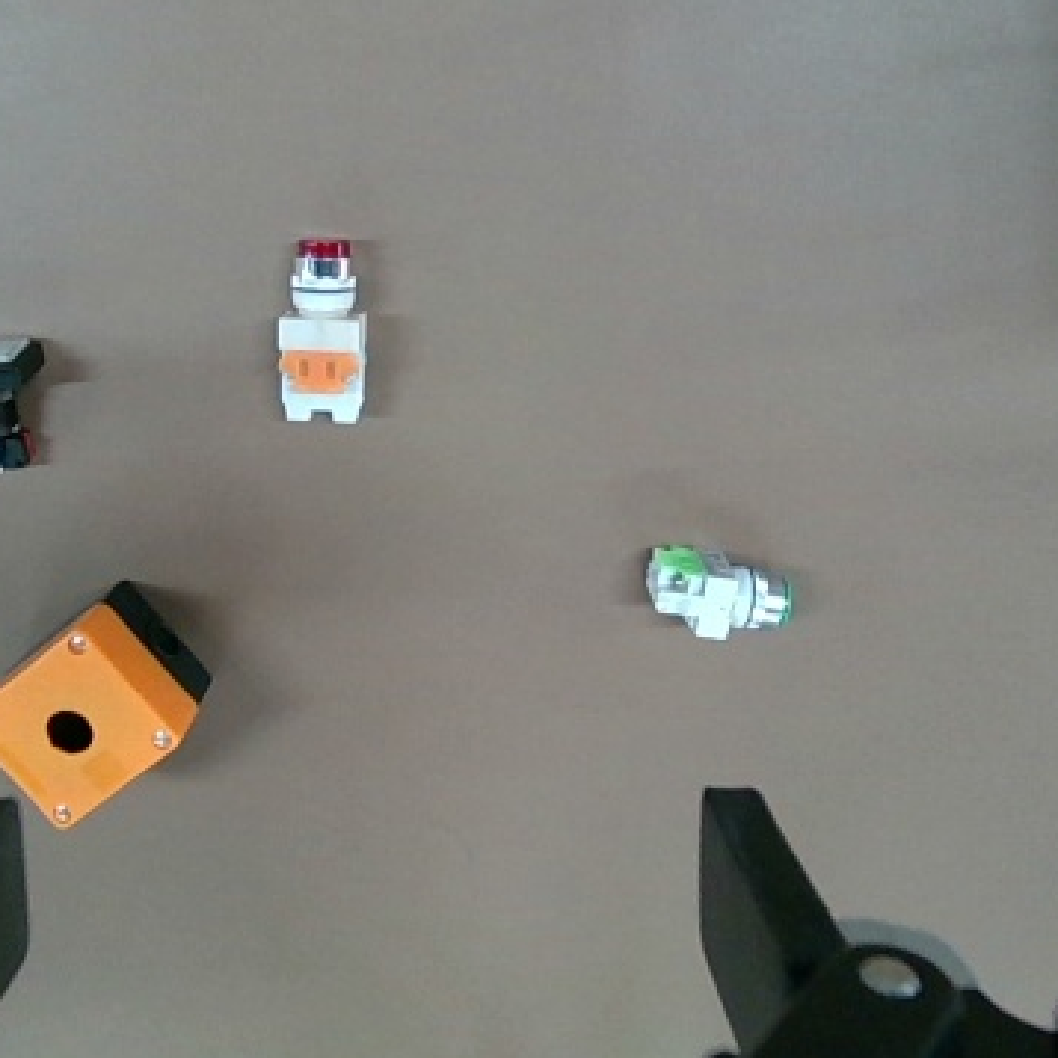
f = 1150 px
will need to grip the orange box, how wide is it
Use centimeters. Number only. 9.7
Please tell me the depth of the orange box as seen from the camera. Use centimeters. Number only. 51.8
